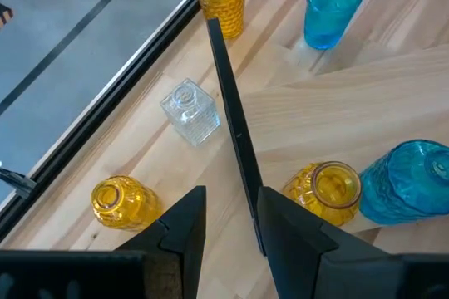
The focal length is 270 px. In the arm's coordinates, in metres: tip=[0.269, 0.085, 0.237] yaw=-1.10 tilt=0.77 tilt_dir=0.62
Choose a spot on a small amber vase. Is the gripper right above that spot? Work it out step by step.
Small amber vase: at (323, 188)
Going straight down, the gripper lands at: (250, 246)
Gap right in the image ≈ 0.058 m
Gap up in the image ≈ 0.029 m
Image right, in the arm's axes = (cos(yaw), sin(yaw)) = (cos(-1.10), sin(-1.10)) = (0.454, -0.891)
Image up, in the arm's axes = (-sin(yaw), cos(yaw)) = (0.891, 0.454)
Move = gap right * image right + gap up * image up = 0.058 * (0.454, -0.891) + 0.029 * (0.891, 0.454) = (0.052, -0.039) m
Target = tip + move = (0.269, 0.085) + (0.052, -0.039) = (0.321, 0.046) m
Distance to move = sqrt(0.052^2 + (-0.039)^2) = 0.065 m
Lined up (within 0.02 m)? 0.065 >= 0.02, so no
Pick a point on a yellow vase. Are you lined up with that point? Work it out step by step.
Yellow vase: at (125, 203)
Going straight down, the gripper lands at: (250, 246)
Gap right in the image ≈ -0.128 m
Gap up in the image ≈ 0.038 m
Image right, in the arm's axes = (cos(yaw), sin(yaw)) = (cos(-1.10), sin(-1.10)) = (0.454, -0.891)
Image up, in the arm's axes = (-sin(yaw), cos(yaw)) = (0.891, 0.454)
Move = gap right * image right + gap up * image up = -0.128 * (0.454, -0.891) + 0.038 * (0.891, 0.454) = (-0.024, 0.131) m
Target = tip + move = (0.269, 0.085) + (-0.024, 0.131) = (0.245, 0.216) m
Distance to move = sqrt((-0.024)^2 + 0.131^2) = 0.133 m
Lined up (within 0.02 m)? 0.133 >= 0.02, so no
